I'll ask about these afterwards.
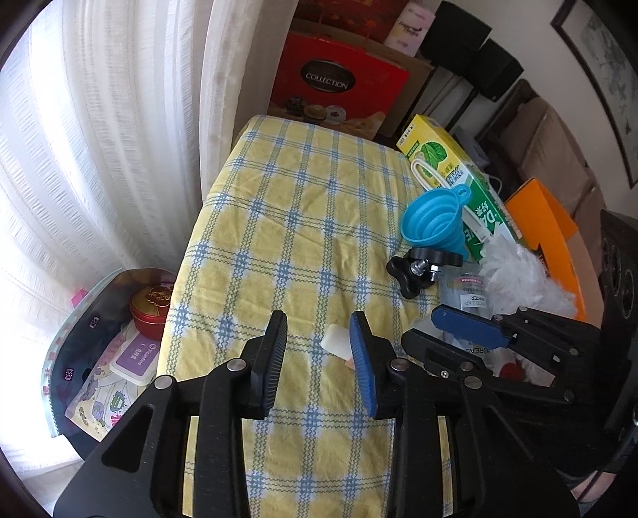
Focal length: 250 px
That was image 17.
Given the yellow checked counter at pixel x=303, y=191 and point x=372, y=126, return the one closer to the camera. the yellow checked counter at pixel x=303, y=191
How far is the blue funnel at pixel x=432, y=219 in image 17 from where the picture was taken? 20.7 centimetres
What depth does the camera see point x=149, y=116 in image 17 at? 18.0 centimetres
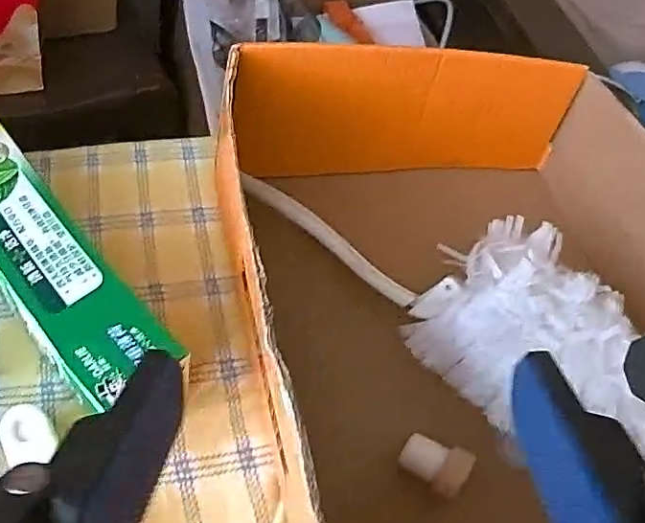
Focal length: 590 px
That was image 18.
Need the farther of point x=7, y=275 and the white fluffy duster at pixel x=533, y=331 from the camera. the white fluffy duster at pixel x=533, y=331
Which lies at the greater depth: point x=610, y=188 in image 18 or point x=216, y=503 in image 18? point x=610, y=188 in image 18
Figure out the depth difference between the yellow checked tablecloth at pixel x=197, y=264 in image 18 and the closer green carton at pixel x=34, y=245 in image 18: 8.2 centimetres
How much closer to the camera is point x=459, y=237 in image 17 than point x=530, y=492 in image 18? 8.8 centimetres
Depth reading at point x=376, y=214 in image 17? 21.7 centimetres
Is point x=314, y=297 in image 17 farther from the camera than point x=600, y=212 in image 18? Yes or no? no
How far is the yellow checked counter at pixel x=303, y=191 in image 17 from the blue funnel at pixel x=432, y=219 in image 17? 12.0 centimetres
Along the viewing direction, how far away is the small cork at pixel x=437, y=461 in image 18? 25.9 centimetres
